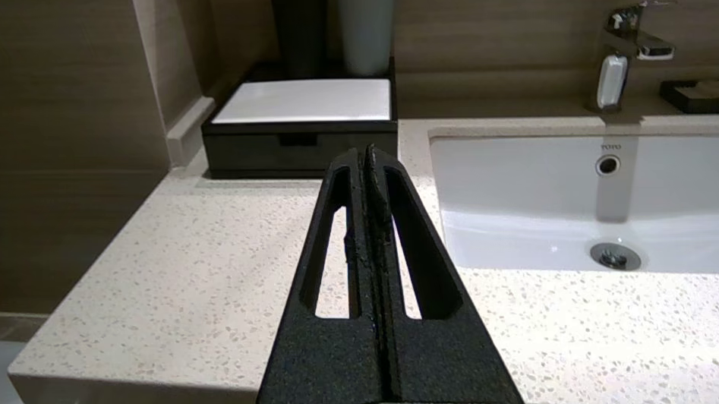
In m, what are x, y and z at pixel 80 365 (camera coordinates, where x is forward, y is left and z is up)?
(0.335, 0.197, -0.115)

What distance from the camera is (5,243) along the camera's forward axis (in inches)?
26.25

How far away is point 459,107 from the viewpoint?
72.5 centimetres

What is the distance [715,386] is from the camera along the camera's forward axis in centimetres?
31.7

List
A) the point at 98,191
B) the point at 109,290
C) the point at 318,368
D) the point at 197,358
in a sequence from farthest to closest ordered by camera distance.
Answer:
the point at 98,191 > the point at 109,290 > the point at 197,358 > the point at 318,368

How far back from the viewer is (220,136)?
526 mm

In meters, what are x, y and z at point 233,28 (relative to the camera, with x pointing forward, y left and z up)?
(0.733, 0.193, 0.264)

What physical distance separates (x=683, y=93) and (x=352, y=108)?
0.464 m

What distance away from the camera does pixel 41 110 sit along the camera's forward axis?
0.552 m

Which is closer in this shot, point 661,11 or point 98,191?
point 98,191

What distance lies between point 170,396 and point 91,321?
0.099 metres

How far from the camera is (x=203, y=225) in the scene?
18.77 inches

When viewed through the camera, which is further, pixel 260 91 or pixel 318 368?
pixel 260 91

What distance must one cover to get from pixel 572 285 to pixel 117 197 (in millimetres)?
525

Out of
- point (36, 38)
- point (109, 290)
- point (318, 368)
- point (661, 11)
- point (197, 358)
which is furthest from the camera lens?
point (661, 11)

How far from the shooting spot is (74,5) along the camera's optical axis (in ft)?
1.595

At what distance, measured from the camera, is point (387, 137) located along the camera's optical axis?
20.65 inches

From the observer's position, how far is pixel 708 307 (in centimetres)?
37.2

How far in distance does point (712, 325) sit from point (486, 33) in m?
0.489

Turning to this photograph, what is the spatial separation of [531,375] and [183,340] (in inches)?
9.38

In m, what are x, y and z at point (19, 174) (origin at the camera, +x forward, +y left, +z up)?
(0.602, 0.439, 0.036)

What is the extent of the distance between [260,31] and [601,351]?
614 millimetres

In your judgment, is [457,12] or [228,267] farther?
[457,12]
